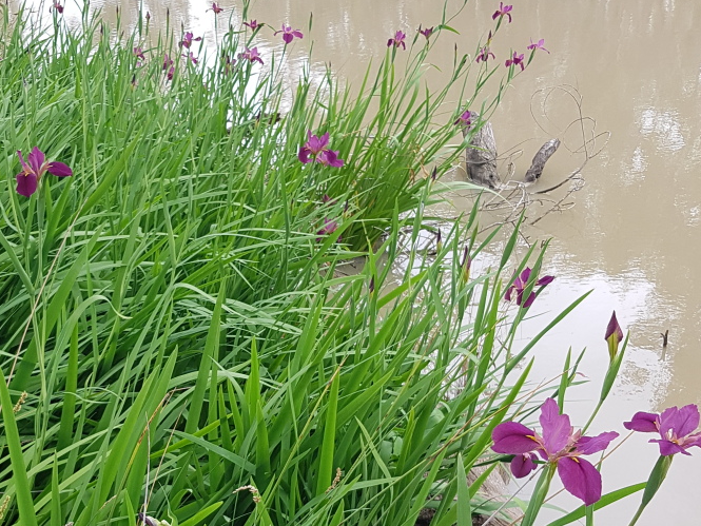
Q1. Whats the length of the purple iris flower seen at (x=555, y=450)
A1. 100 millimeters.

